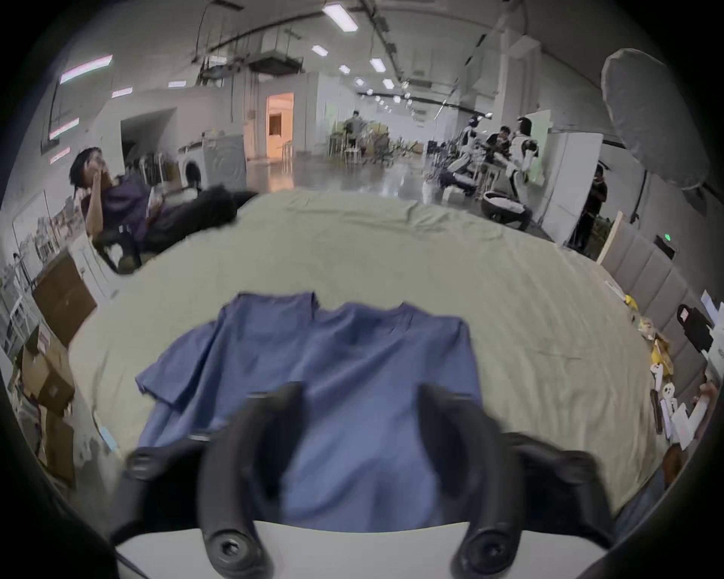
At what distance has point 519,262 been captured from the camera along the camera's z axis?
22.12 inches

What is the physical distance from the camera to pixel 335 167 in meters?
4.43

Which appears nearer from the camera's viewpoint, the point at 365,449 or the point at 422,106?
the point at 365,449

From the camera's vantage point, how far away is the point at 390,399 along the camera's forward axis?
0.750ft

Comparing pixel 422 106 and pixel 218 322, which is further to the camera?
pixel 422 106

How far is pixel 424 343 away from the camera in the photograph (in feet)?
0.95

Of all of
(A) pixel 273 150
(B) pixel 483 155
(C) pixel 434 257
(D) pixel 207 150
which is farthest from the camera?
(A) pixel 273 150

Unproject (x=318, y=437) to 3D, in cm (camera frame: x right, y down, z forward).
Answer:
(-4.7, 15.5, 18.9)

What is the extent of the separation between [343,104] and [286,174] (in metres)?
3.51

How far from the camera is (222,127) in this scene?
14.552 ft

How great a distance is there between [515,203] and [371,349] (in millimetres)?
3019

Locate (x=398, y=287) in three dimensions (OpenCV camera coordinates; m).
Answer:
(0.069, -0.006, 0.405)

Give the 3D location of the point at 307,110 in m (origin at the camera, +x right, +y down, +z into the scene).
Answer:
(-1.631, -5.324, 4.763)

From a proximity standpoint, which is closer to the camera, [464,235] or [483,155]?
[464,235]

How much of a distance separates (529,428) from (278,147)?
7658 mm

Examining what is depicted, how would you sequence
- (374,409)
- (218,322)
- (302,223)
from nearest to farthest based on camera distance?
(374,409)
(218,322)
(302,223)

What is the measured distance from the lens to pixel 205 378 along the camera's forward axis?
0.655 feet

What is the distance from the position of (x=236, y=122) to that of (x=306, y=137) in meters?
2.33

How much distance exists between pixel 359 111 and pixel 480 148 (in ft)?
14.49

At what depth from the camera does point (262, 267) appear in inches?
16.64

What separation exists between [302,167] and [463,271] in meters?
5.14

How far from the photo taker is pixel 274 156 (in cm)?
564.9

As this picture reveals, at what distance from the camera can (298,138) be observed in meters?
5.33
